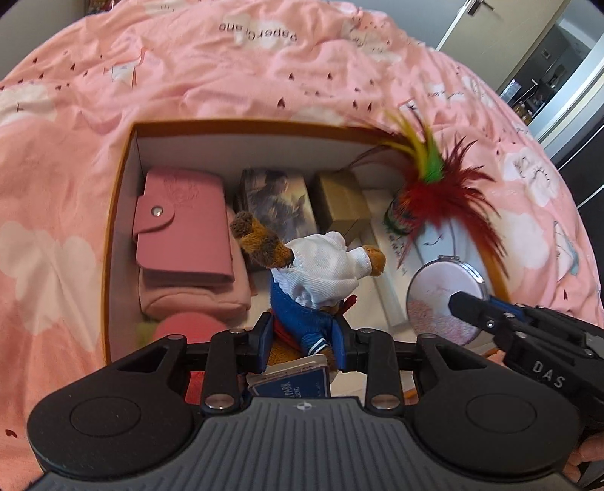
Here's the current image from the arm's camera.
**Check which of the teddy bear at (x=316, y=275) and pixel (x=509, y=116) is farther from the camera.**
pixel (x=509, y=116)

**Does the camera see pixel (x=406, y=266) from a shorter distance than the box at (x=125, y=181)? Reply YES or NO.**
NO

**What is the distance between pixel (x=102, y=205) and the box at (x=125, y=181), measured point to point? (Unit: m) Number only.**
0.085

